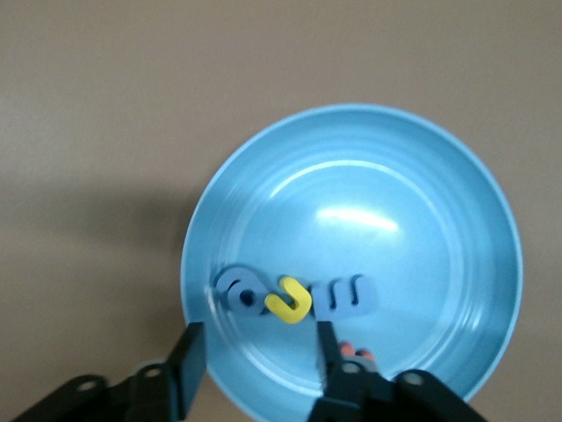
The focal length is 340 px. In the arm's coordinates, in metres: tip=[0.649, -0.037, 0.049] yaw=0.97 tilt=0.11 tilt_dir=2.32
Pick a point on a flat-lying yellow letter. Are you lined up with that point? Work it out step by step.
Flat-lying yellow letter: at (302, 305)
Spot straight below the gripper: (262, 310)
Offset right in the picture ≈ 0.024 m
Offset up in the picture ≈ 0.004 m
Picture right, in the arm's axes = (cos(yaw), sin(yaw)) = (cos(0.97), sin(0.97)) = (0.565, 0.825)
Picture up, in the arm's axes = (-sin(yaw), cos(yaw)) = (-0.825, 0.565)
Move = offset right × picture right + offset up × picture up = 0.024 × (0.565, 0.825) + 0.004 × (-0.825, 0.565) = (0.010, 0.022) m
New position = tip + move = (0.649, -0.037) + (0.010, 0.022) = (0.659, -0.015) m
Distance to move = √(0.010² + 0.022²) = 0.024 m
Lined up (within 0.02 m)? 0.024 ≥ 0.02, so no
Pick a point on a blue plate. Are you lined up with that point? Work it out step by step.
Blue plate: at (421, 176)
Spot straight below the gripper: (262, 310)
Offset right in the picture ≈ 0.099 m
Offset up in the picture ≈ 0.081 m
Picture right, in the arm's axes = (cos(yaw), sin(yaw)) = (cos(0.97), sin(0.97)) = (0.565, 0.825)
Picture up, in the arm's axes = (-sin(yaw), cos(yaw)) = (-0.825, 0.565)
Move = offset right × picture right + offset up × picture up = 0.099 × (0.565, 0.825) + 0.081 × (-0.825, 0.565) = (-0.011, 0.127) m
New position = tip + move = (0.649, -0.037) + (-0.011, 0.127) = (0.638, 0.090) m
Distance to move = √((-0.011)² + 0.127²) = 0.127 m
Lined up (within 0.02 m)? 0.127 ≥ 0.02, so no
